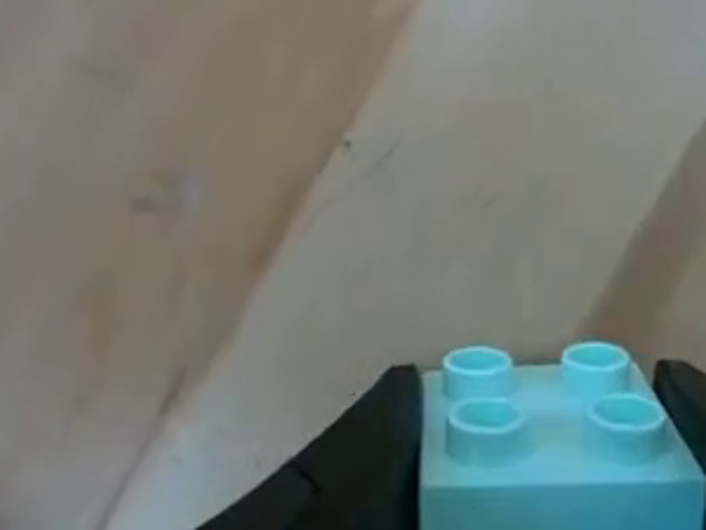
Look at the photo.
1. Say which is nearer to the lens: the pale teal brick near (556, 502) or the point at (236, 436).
The pale teal brick near (556, 502)
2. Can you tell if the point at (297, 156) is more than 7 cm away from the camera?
Yes
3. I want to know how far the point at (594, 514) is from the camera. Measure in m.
About 0.078 m
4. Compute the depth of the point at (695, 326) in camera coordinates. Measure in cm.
About 10.9 cm
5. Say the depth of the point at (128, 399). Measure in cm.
About 10.8 cm
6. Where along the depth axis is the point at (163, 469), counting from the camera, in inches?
About 4.4 in
